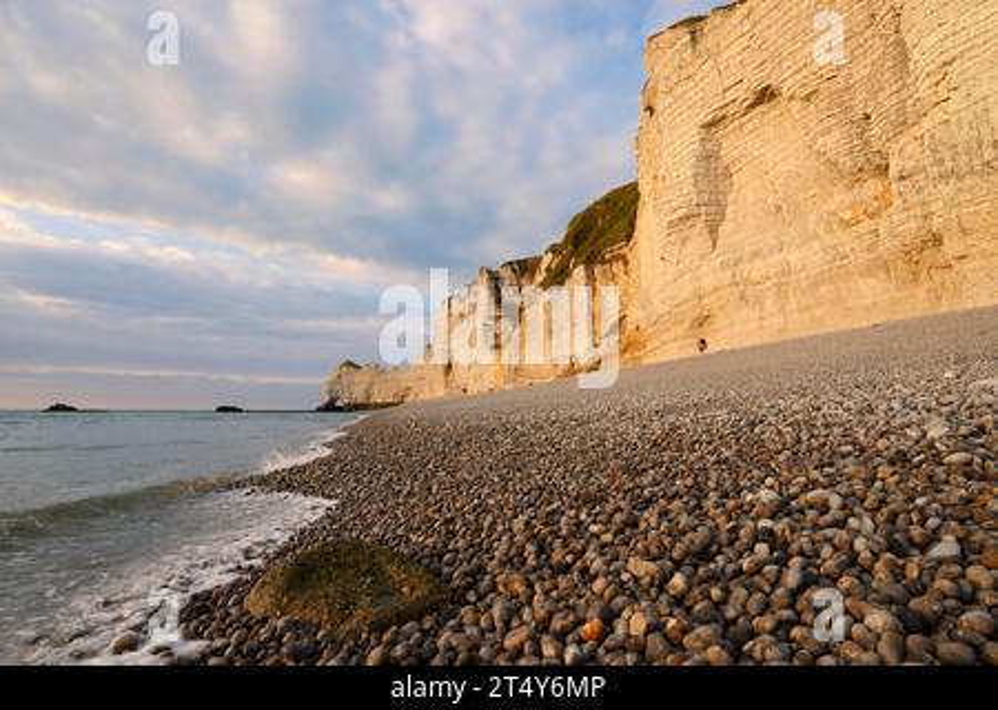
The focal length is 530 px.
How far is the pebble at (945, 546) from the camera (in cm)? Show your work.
Opposite edges: (925, 554), (961, 550)
Real size ≈ 19.0 cm
Size in the image = √((961 - 925)² + (554 - 550)²) = 36 px
Depth = focal length · real size / size in the image = 530 · 19.0 / 36 = 279.7 cm
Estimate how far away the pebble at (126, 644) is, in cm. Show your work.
Opposite edges: (110, 647), (141, 639)
Real size ≈ 22.5 cm
Size in the image = √((141 - 110)² + (647 - 639)²) = 32 px
Depth = focal length · real size / size in the image = 530 · 22.5 / 32 = 372.7 cm
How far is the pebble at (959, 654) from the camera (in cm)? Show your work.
Opposite edges: (935, 652), (976, 654)
Real size ≈ 16.4 cm
Size in the image = √((976 - 935)² + (654 - 652)²) = 41 px
Depth = focal length · real size / size in the image = 530 · 16.4 / 41 = 212.0 cm
